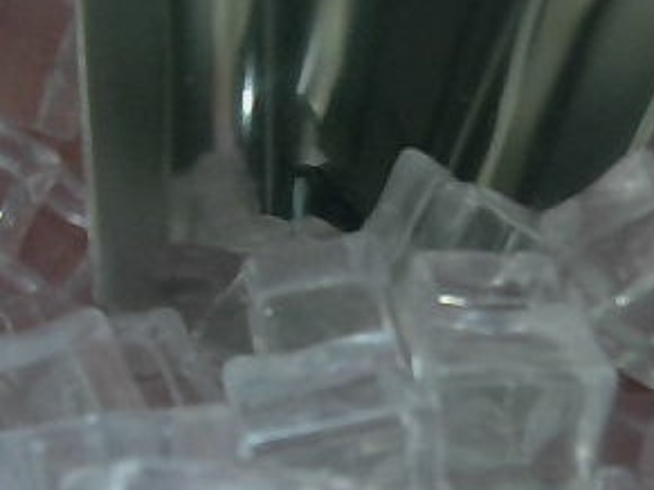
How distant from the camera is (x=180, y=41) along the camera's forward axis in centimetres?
17.7

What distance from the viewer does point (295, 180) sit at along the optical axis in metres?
0.179

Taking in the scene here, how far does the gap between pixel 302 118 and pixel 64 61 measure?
1.92 inches

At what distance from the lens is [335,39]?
0.601ft

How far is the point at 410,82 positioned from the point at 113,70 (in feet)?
0.155

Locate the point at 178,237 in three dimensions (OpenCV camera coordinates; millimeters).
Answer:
(-24, -1, 174)

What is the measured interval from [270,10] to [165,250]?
43mm

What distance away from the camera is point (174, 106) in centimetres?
17.6

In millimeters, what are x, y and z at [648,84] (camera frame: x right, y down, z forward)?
(53, -27, 171)

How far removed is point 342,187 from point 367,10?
2.9 cm

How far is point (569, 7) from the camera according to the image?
0.173m

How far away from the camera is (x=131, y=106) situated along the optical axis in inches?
6.90

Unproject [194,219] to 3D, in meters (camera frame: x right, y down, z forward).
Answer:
(-0.022, -0.004, 0.175)

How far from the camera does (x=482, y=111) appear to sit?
0.562 feet

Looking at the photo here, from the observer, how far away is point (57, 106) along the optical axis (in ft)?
0.644

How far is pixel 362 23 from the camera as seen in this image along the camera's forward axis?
170 millimetres
